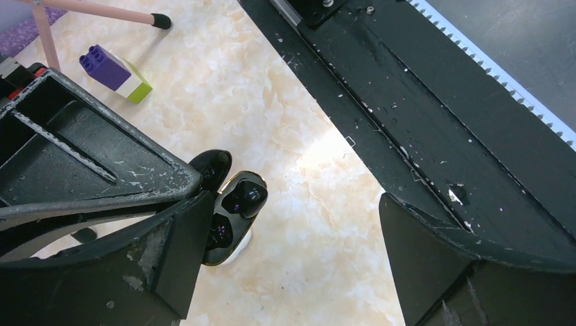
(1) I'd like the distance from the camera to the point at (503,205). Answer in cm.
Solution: About 27.1 centimetres
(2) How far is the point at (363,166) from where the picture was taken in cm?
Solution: About 31.5 centimetres
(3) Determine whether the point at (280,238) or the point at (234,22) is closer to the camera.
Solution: The point at (280,238)
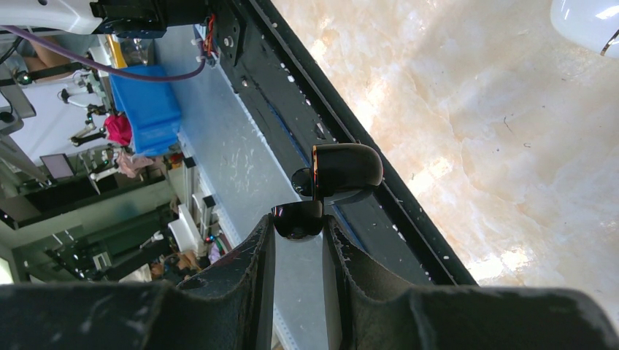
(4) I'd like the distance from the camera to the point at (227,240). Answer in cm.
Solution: About 86.0 centimetres
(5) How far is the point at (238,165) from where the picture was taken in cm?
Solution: About 54.4 centimetres
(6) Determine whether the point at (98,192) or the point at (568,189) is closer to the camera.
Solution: The point at (568,189)
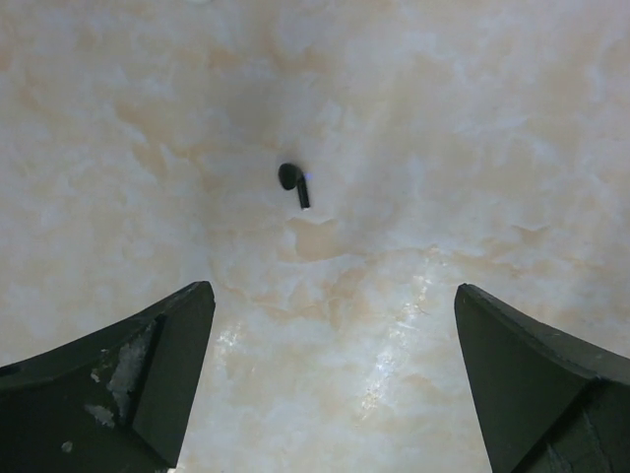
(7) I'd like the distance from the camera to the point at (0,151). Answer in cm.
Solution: About 25.4 centimetres
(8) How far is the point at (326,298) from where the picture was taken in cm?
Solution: About 28.3 centimetres
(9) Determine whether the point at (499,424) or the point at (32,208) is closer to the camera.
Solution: The point at (499,424)
